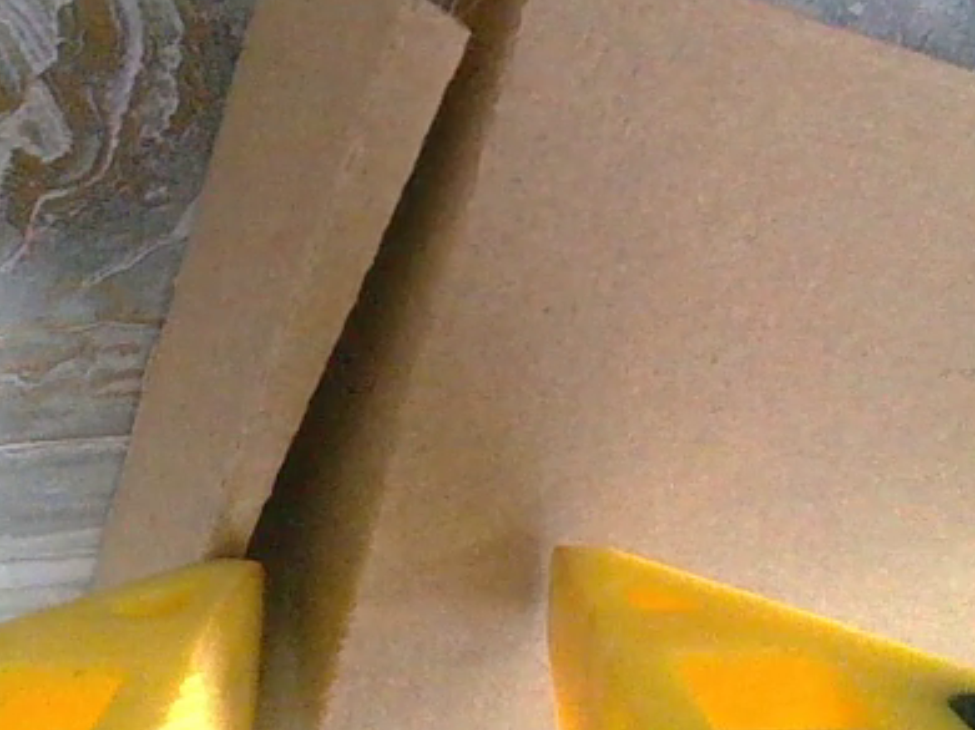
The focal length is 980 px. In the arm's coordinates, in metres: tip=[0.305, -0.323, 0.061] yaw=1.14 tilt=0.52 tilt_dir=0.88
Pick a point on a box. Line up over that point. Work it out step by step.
Box: at (594, 247)
Spot straight below the gripper: (395, 603)
Offset right in the image ~ 0.022 m
Offset up in the image ~ 0.031 m
Image right, in the arm's axes = (cos(yaw), sin(yaw)) = (cos(1.14), sin(1.14)) = (0.418, 0.909)
Image up, in the arm's axes = (-sin(yaw), cos(yaw)) = (-0.909, 0.418)
Move = offset right * image right + offset up * image up = 0.022 * (0.418, 0.909) + 0.031 * (-0.909, 0.418) = (-0.019, 0.033) m
Goal = tip + move = (0.305, -0.323) + (-0.019, 0.033) = (0.286, -0.290) m
Distance to move = sqrt((-0.019)**2 + 0.033**2) = 0.038 m
Lined up to begin with (within 0.02 m)? 0.038 >= 0.02, so no
